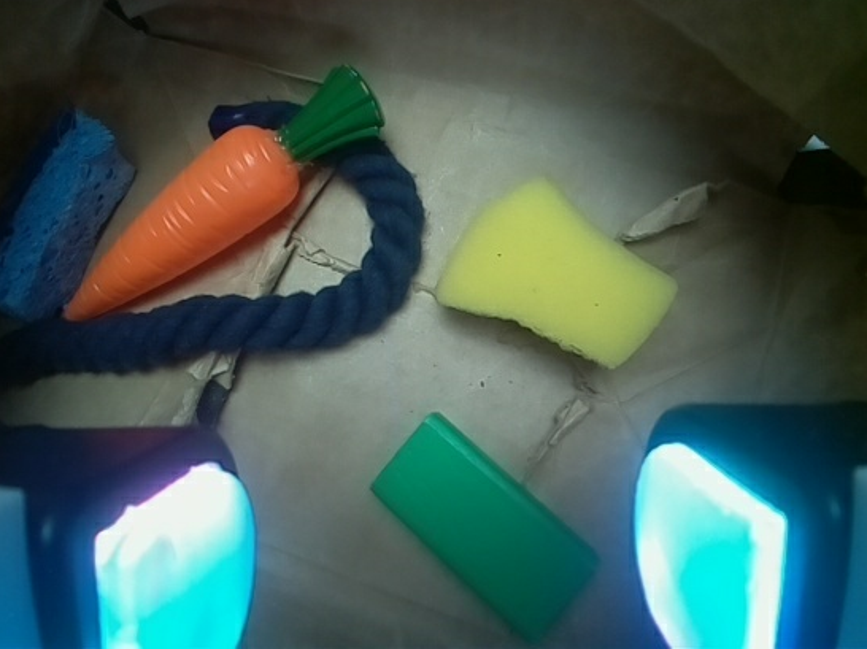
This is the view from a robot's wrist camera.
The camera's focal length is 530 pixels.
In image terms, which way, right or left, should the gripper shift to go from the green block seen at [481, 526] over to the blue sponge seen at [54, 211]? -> Left.
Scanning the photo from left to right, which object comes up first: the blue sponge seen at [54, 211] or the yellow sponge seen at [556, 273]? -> The blue sponge.
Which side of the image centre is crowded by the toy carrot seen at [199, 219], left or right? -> Left.
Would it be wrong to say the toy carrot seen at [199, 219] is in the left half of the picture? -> No.
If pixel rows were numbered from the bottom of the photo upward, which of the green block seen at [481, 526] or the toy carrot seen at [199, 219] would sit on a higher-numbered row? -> The toy carrot.
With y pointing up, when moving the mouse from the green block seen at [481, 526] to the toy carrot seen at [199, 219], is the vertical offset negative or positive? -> Positive.
